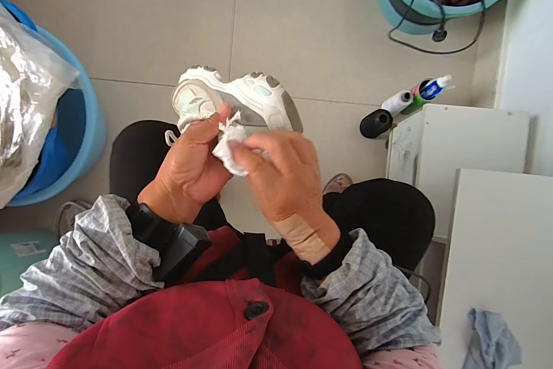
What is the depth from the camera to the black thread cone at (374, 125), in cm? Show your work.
Opposite edges: (360, 133), (391, 115)
True size across the line of sight ~ 11.3 cm
Size in pixels = sqrt((391 - 360)**2 + (133 - 115)**2) = 36 px
Focal length ~ 270 px
Distance = focal length * true size / size in pixels = 270 * 11.3 / 36 = 84.8 cm
